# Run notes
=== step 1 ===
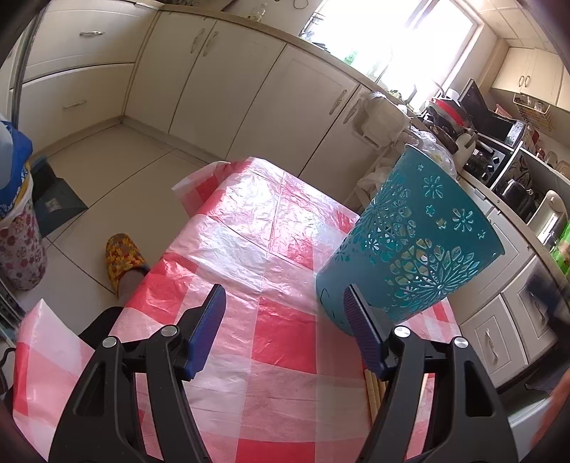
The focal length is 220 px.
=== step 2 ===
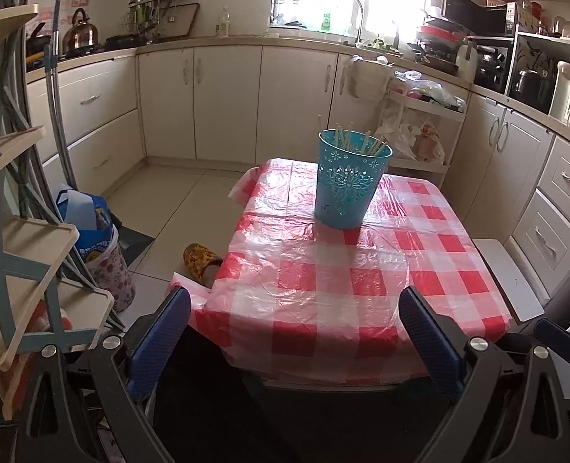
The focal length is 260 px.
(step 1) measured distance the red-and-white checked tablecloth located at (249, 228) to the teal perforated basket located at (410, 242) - 0.154 meters.
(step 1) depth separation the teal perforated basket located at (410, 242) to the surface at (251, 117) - 0.788 meters.
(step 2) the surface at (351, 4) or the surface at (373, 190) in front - The surface at (373, 190).
